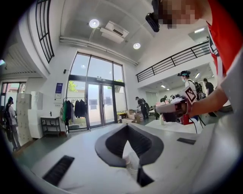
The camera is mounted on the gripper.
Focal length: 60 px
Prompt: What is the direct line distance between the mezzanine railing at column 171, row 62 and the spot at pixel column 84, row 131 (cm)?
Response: 535.9 centimeters

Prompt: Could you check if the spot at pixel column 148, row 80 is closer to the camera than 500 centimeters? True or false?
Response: true

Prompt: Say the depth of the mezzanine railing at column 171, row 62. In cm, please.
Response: 243.3 centimeters

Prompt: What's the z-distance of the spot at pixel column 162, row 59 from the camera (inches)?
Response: 110.3 inches

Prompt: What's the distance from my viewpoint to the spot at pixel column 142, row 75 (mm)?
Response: 4014 millimeters

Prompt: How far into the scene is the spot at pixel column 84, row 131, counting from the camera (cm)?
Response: 178.8 centimeters

